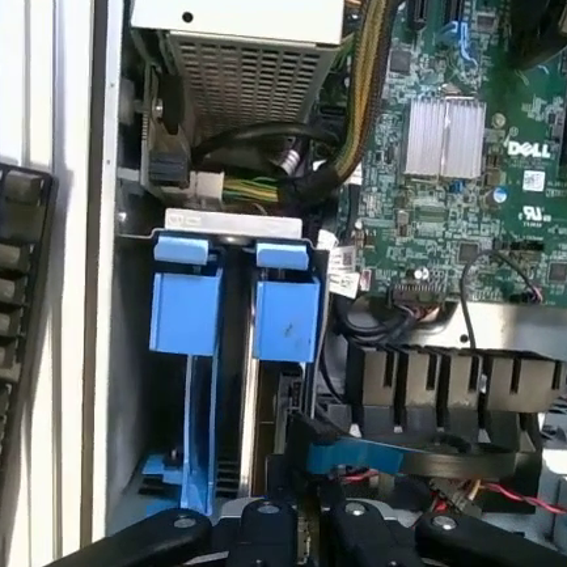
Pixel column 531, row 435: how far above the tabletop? 0.089 meters
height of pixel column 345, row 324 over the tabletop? 0.025 meters
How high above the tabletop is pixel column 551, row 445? 0.082 meters
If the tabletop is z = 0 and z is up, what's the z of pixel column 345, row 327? 0.025 meters
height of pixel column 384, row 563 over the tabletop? 0.245 meters
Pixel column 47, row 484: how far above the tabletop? 0.000 meters
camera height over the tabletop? 0.324 meters
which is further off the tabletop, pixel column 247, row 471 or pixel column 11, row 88 pixel column 247, row 471
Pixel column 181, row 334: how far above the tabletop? 0.155 meters
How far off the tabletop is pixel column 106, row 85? 0.169 meters
